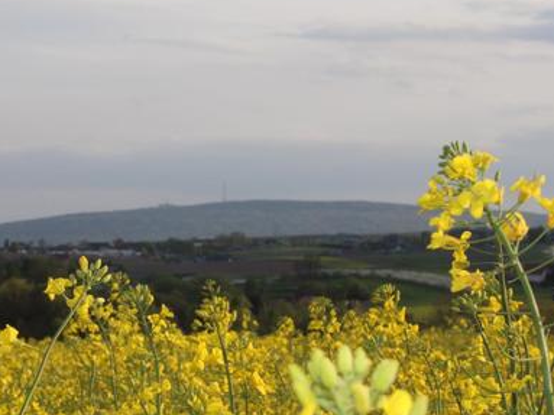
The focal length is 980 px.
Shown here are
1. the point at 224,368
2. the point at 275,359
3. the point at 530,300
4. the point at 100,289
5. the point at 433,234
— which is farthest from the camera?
the point at 100,289

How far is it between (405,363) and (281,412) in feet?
3.57

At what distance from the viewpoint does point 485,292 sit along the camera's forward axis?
464 centimetres

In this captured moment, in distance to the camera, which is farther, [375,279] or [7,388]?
[375,279]

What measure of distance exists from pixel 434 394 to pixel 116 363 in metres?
2.15

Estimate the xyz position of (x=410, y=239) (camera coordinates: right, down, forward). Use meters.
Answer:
(6.18, 1.48, 46.37)

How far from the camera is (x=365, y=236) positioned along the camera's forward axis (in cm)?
5581

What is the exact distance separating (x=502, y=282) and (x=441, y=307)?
1602 centimetres

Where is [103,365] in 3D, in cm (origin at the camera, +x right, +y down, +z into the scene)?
(-129, 118, 725)

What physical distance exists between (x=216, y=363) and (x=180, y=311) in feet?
31.8

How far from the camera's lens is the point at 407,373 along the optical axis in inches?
287

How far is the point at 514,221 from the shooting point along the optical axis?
3035mm

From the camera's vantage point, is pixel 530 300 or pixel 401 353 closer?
pixel 530 300

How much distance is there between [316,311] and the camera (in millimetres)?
8729

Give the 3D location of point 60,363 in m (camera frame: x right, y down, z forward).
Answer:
(-2.41, 1.74, 10.78)

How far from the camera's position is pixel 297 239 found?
179ft

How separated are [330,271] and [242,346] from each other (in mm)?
24560

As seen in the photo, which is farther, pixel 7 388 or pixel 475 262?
pixel 7 388

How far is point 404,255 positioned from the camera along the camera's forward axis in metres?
39.8

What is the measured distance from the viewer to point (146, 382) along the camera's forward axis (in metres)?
4.70

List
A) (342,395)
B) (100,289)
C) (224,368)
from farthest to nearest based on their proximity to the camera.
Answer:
(100,289) → (224,368) → (342,395)

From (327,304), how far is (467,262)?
17.2 ft

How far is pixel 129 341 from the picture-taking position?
6589mm
